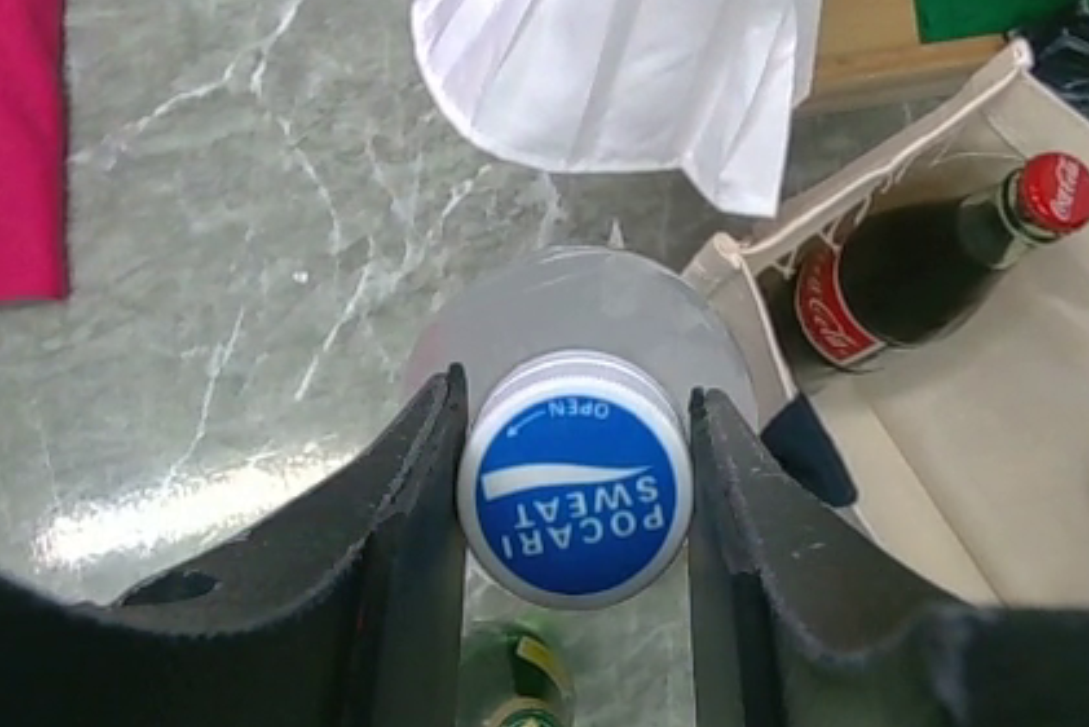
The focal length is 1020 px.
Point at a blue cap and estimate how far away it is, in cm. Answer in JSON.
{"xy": [575, 479], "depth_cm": 10.4}
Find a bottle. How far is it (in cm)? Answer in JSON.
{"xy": [914, 267], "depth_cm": 39.7}
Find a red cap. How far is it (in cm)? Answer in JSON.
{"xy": [1059, 187], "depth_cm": 32.9}
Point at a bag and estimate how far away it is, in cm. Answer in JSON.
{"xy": [1059, 454], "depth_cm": 50.3}
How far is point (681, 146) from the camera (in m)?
0.31
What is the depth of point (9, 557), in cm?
48.6
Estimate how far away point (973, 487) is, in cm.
56.5
